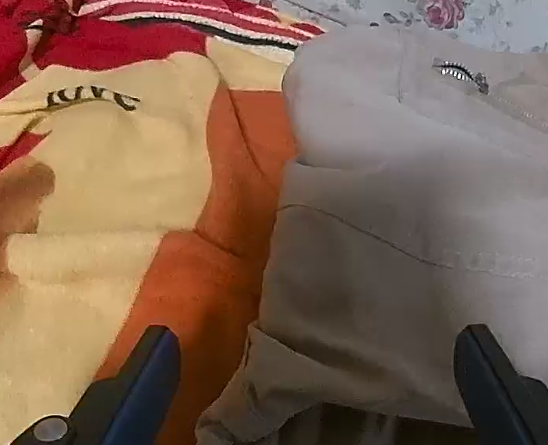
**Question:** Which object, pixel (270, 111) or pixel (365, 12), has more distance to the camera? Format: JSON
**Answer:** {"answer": "pixel (365, 12)"}

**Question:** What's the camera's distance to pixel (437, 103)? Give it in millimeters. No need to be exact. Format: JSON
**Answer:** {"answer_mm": 201}

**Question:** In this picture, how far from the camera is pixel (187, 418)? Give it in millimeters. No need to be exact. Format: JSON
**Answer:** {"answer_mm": 141}

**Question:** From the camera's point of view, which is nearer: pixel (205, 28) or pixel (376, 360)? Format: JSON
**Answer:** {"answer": "pixel (376, 360)"}

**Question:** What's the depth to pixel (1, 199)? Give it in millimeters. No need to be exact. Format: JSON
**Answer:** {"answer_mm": 174}

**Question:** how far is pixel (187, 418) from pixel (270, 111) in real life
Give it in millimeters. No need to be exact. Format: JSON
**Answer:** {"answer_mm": 154}

